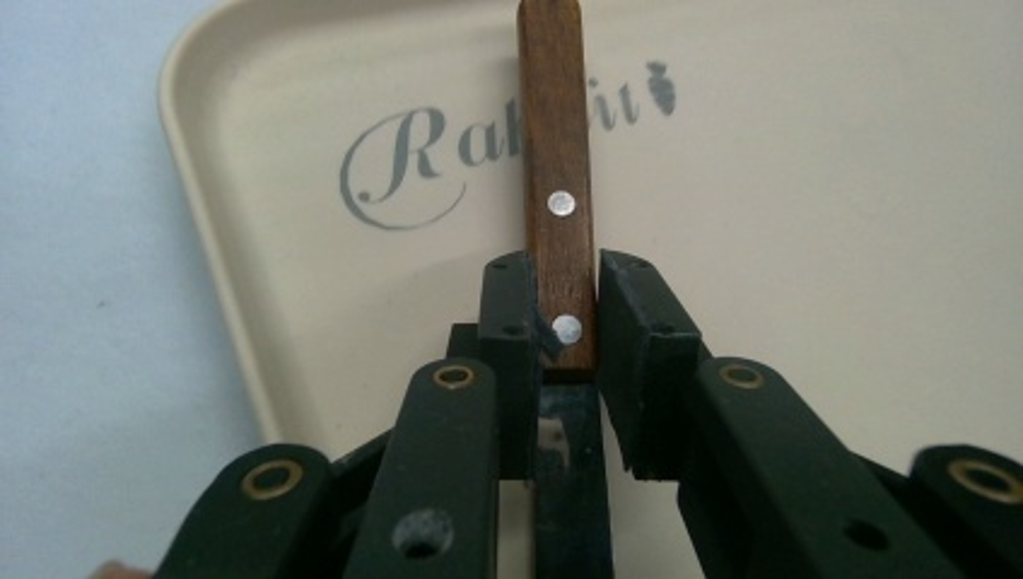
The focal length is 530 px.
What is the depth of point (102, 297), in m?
0.104
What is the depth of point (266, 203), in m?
0.116
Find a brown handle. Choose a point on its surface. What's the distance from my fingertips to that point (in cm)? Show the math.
Where the fingertips would meet: pixel (558, 299), depth: about 11.2 cm
Brown handle: pixel (556, 124), depth: about 10.8 cm
Ahead = object depth - fingertip depth = 10.8 - 11.2 = -0.4 cm
Right of the fingertips: about -0.1 cm
Down from the fingertips: about -3.6 cm
Straight-line distance = sqrt(ahead^2 + right^2 + down^2) = sqrt((-0.4)^2 + (-0.1)^2 + (-3.6)^2) = 3.6 cm
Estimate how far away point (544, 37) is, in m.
0.115
